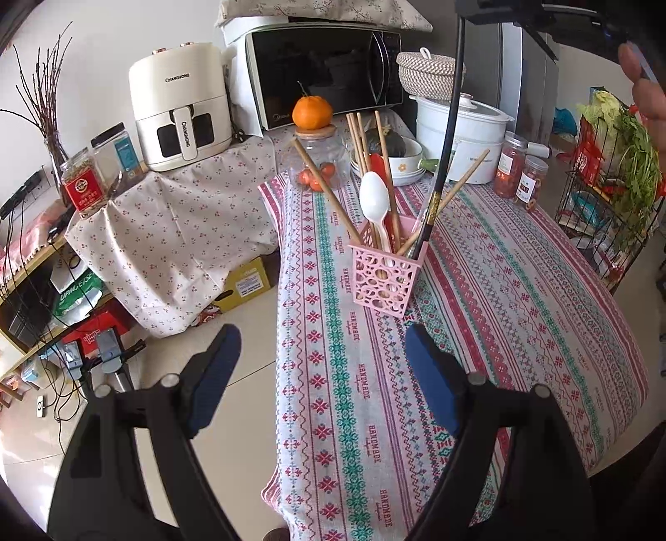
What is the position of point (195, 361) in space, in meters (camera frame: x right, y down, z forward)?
(-0.045, 0.036, 0.079)

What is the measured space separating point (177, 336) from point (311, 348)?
0.565m

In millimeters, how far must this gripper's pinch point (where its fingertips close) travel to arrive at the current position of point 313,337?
166

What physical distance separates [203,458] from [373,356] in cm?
51.0

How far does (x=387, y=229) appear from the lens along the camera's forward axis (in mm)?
278

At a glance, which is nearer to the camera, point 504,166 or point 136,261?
point 504,166

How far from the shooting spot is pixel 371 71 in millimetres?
546

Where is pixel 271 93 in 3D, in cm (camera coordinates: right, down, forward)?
(-10.7, -36.0, 45.4)

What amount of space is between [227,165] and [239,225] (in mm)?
168

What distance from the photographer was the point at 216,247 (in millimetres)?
629

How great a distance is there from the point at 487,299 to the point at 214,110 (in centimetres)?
63.3

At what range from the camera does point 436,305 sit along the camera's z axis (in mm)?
301

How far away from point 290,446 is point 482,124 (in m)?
0.597

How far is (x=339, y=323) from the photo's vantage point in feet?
0.982

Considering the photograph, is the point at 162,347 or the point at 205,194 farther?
the point at 162,347

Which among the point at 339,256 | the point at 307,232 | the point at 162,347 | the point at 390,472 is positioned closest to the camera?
the point at 390,472

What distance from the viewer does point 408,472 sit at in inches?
6.46

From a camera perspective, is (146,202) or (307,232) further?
(146,202)

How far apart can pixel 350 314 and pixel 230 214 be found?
452 mm

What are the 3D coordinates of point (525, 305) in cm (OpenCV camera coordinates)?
(29.0, 6.3, 27.4)

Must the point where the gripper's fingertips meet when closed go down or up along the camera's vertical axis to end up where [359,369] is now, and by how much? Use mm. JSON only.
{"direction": "down", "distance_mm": 81}

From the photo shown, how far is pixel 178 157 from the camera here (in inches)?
18.55

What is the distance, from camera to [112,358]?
0.476 meters

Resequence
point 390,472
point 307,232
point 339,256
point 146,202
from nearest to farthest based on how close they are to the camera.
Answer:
1. point 390,472
2. point 339,256
3. point 307,232
4. point 146,202

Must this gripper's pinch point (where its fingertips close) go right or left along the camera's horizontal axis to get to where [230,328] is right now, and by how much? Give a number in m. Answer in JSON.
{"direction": "left", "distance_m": 0.038}

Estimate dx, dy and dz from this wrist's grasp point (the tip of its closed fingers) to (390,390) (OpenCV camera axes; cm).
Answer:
(7.1, 9.8, 10.2)

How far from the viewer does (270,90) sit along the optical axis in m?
0.450
